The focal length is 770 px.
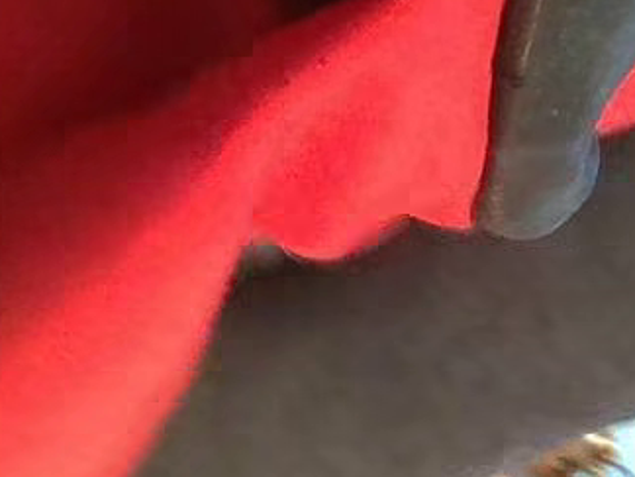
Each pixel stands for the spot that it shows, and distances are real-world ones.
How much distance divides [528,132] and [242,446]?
20.43 inches

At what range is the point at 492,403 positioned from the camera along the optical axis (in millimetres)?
532

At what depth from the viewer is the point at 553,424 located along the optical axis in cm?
54.2

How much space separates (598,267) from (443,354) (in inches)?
4.87

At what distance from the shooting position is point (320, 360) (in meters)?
0.55

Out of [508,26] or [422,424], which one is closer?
[508,26]

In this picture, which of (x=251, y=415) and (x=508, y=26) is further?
(x=251, y=415)

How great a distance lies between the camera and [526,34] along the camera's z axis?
5.8 cm

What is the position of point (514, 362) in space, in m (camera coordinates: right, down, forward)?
(0.137, 0.086, 0.527)

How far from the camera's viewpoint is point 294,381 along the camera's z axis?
0.55 meters

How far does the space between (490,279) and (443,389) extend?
3.28 inches

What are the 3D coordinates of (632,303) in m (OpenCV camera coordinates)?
(0.218, 0.045, 0.519)

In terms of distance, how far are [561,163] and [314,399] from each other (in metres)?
0.49

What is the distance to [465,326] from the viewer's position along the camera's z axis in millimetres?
533

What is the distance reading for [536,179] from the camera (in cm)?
7.7

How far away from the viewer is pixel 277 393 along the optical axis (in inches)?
21.86
